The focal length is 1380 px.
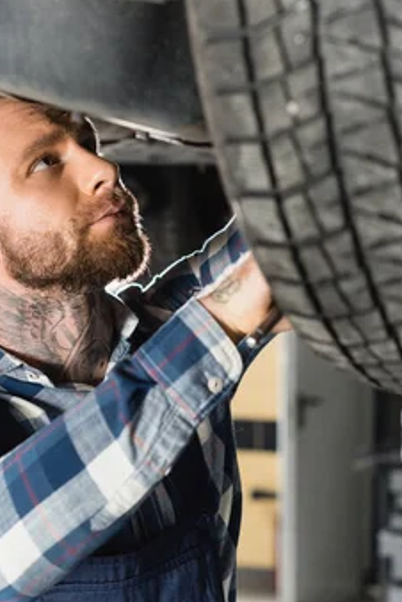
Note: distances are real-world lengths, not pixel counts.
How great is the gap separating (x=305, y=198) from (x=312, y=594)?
172 inches

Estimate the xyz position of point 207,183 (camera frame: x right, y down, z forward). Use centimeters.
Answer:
(1, -19, 227)

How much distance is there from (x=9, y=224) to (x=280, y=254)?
451 mm

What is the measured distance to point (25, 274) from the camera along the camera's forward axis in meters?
1.19

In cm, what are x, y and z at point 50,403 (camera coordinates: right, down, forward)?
(-13, 9, 121)

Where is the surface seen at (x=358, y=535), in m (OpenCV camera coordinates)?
(0.61, 0.91, 5.38)

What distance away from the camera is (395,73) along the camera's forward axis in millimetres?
689

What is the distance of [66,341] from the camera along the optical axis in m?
1.27

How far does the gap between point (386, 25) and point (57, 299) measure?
599mm

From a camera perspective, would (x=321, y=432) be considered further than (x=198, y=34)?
Yes

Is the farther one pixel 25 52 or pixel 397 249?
pixel 25 52

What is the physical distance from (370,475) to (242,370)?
469 centimetres

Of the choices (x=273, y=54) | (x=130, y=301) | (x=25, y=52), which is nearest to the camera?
(x=273, y=54)

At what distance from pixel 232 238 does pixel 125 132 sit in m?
0.29

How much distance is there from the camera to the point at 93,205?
1.15 meters

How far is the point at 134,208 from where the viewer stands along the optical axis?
3.88 feet

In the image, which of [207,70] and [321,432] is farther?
[321,432]

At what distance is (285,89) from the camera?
2.37ft

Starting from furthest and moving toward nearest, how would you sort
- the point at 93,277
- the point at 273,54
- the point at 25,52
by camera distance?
the point at 93,277
the point at 25,52
the point at 273,54

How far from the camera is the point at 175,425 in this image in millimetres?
880

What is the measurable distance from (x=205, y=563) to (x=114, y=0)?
54 centimetres

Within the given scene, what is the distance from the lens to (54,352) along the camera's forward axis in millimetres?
1272

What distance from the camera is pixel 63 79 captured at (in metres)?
0.89
